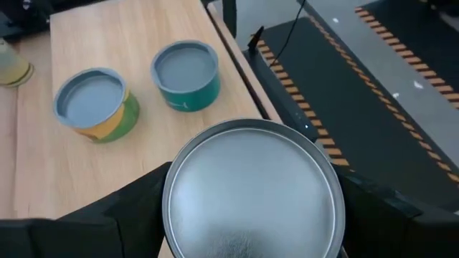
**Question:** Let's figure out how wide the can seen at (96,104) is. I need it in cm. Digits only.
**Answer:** 5.7

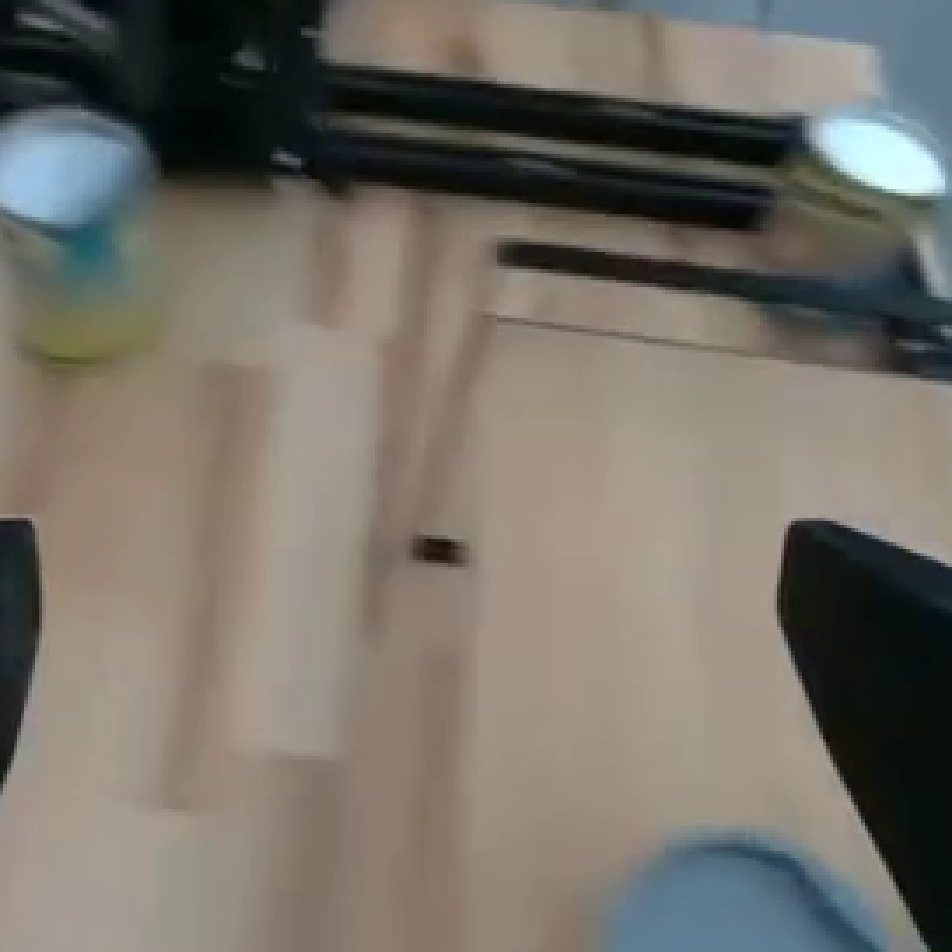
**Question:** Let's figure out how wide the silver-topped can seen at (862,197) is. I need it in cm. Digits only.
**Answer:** 6.3

